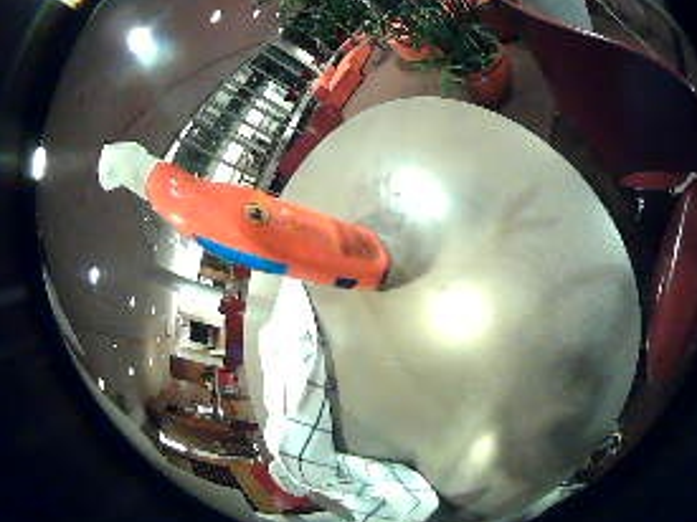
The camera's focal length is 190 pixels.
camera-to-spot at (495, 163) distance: 11.1cm
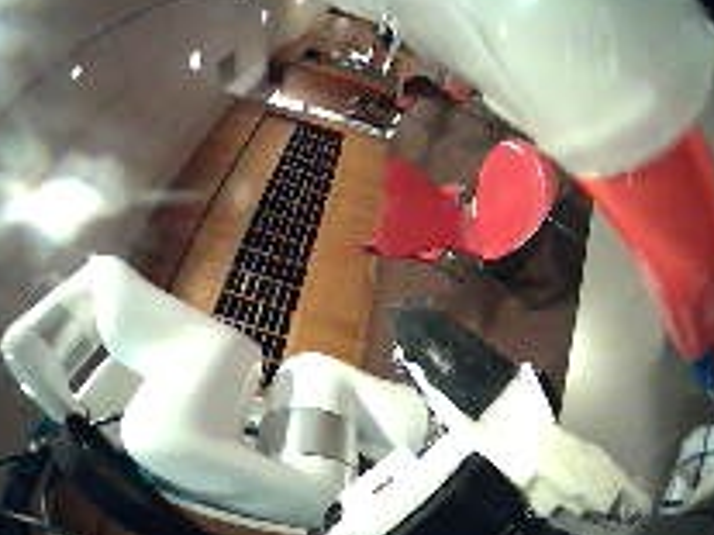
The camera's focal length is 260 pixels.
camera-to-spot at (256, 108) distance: 372.5cm
